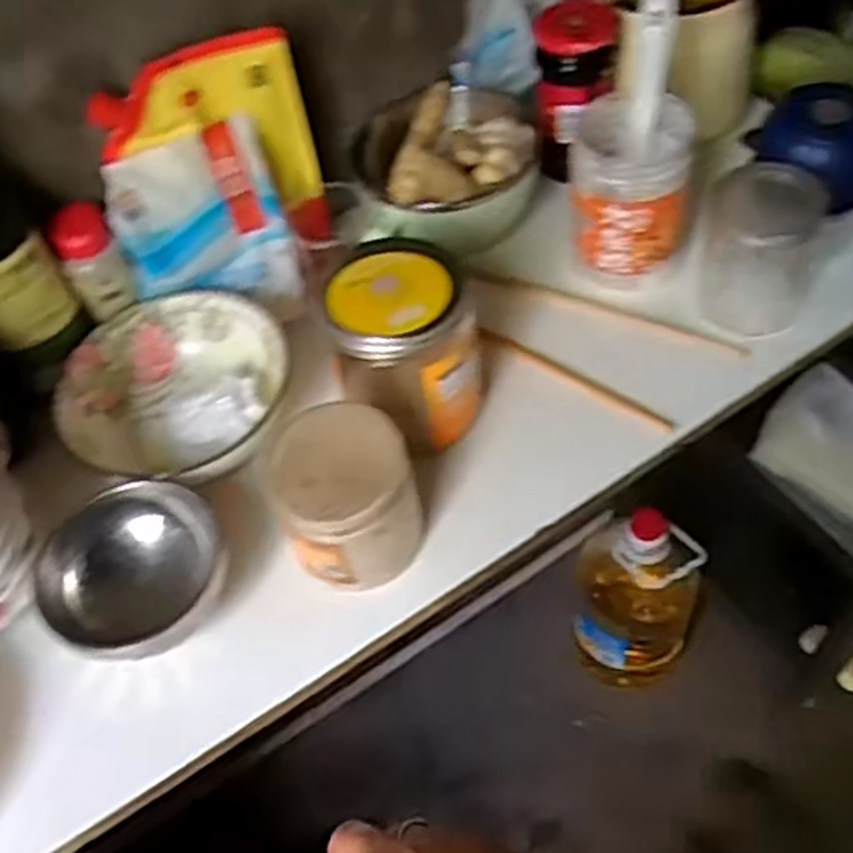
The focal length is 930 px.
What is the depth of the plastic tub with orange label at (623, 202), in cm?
69.0
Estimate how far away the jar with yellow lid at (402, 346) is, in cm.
61.4
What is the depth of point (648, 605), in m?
1.153
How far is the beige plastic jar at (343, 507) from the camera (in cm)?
57.2
